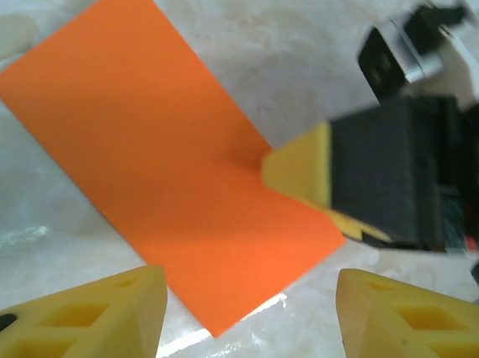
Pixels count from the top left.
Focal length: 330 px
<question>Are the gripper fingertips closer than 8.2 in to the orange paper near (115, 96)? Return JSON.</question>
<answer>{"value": true}</answer>
